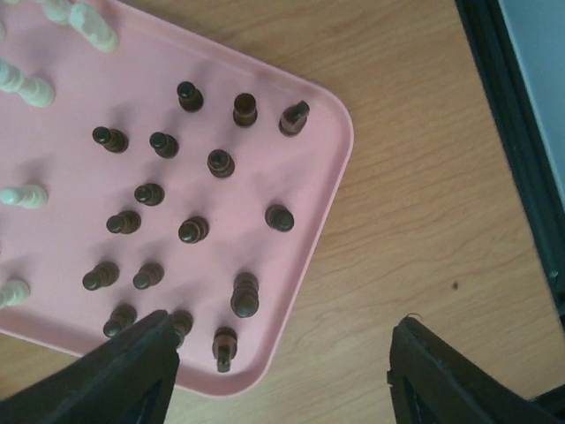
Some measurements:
Tell me the distance between the camera and the dark pawn seen at [191, 101].
21.6cm

Find the gripper displacement, left-right and up-down in the camera view, that aligns it with the dark pawn seen at [191, 101].
6.1cm to the left; 4.0cm up

